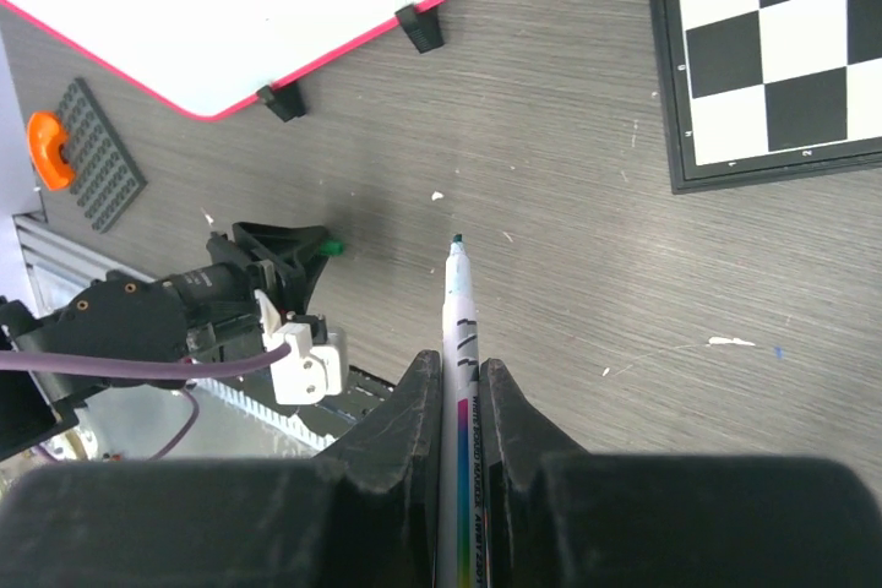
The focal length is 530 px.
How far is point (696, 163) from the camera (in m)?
0.300
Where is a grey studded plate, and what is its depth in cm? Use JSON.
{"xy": [102, 159], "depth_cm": 58.1}
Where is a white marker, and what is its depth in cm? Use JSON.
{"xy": [461, 306], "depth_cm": 15.3}
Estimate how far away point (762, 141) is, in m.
0.282
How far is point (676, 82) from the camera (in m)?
0.291
